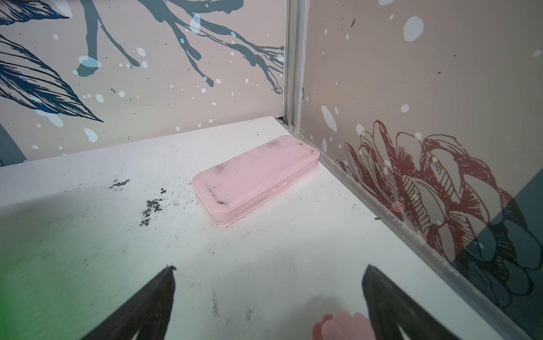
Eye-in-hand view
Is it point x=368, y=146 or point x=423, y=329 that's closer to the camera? point x=423, y=329
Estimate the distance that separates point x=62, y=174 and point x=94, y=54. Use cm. about 20.8 centimeters
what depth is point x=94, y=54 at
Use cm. about 34.3 centimeters
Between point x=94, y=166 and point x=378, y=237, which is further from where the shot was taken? point x=94, y=166
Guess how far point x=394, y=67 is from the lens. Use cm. about 25.0 centimeters
